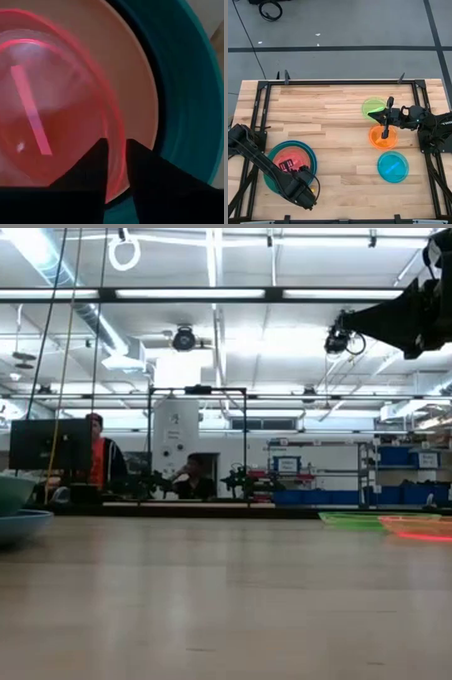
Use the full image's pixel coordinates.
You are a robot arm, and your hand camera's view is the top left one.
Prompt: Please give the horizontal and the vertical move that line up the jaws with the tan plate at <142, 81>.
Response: 0.6 inches to the right / 1.2 inches up

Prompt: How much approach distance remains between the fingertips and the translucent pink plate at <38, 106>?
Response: about 2.2 inches

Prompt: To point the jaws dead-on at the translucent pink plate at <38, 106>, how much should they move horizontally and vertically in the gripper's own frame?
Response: 2.4 inches to the left / 0.2 inches up

